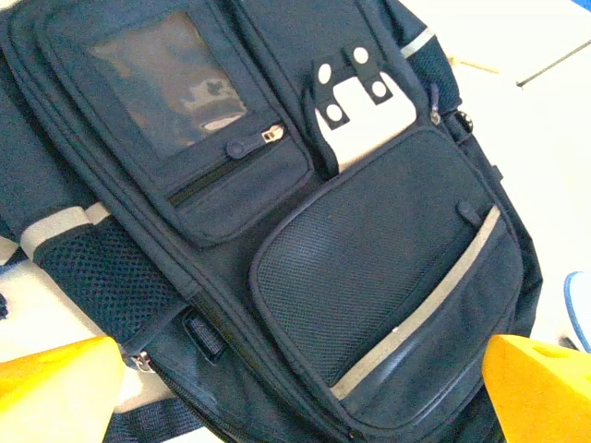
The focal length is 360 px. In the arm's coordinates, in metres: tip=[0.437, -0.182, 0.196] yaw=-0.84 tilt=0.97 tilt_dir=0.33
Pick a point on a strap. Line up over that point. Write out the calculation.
Strap: at (162, 420)
Going straight down, the gripper lands at: (184, 363)
Error right in the picture ≈ -0.001 m
Error up in the picture ≈ -0.031 m
Picture right, in the arm's axes = (cos(yaw), sin(yaw)) = (cos(-0.84), sin(-0.84)) = (0.667, -0.745)
Picture up, in the arm's axes = (-sin(yaw), cos(yaw)) = (0.745, 0.667)
Move = error right × picture right + error up × picture up = -0.001 × (0.667, -0.745) + (-0.031) × (0.745, 0.667) = (-0.024, -0.020) m
Target = tip + move = (0.437, -0.182) + (-0.024, -0.020) = (0.413, -0.202) m
Length of the move = √((-0.024)² + (-0.020)²) = 0.031 m
Lined up already (within 0.02 m)? 0.031 ≥ 0.02, so no
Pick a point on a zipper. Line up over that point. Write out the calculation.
Zipper: at (243, 151)
Going straight down, the gripper lands at: (184, 363)
Error right in the picture ≈ 0.019 m
Error up in the picture ≈ 0.131 m
Picture right, in the arm's axes = (cos(yaw), sin(yaw)) = (cos(-0.84), sin(-0.84)) = (0.667, -0.745)
Picture up, in the arm's axes = (-sin(yaw), cos(yaw)) = (0.745, 0.667)
Move = error right × picture right + error up × picture up = 0.019 × (0.667, -0.745) + 0.131 × (0.745, 0.667) = (0.110, 0.073) m
Target = tip + move = (0.437, -0.182) + (0.110, 0.073) = (0.547, -0.109) m
Length of the move = √(0.110² + 0.073²) = 0.132 m
Lined up already (within 0.02 m)? 0.132 ≥ 0.02, so no
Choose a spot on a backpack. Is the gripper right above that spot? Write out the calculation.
Backpack: at (255, 184)
Going straight down, the gripper lands at: (184, 363)
Error right in the picture ≈ 0.030 m
Error up in the picture ≈ 0.110 m
Picture right, in the arm's axes = (cos(yaw), sin(yaw)) = (cos(-0.84), sin(-0.84)) = (0.667, -0.745)
Picture up, in the arm's axes = (-sin(yaw), cos(yaw)) = (0.745, 0.667)
Move = error right × picture right + error up × picture up = 0.030 × (0.667, -0.745) + 0.110 × (0.745, 0.667) = (0.102, 0.051) m
Target = tip + move = (0.437, -0.182) + (0.102, 0.051) = (0.539, -0.131) m
Length of the move = √(0.102² + 0.051²) = 0.114 m
Lined up (within 0.02 m)? 0.114 ≥ 0.02, so no
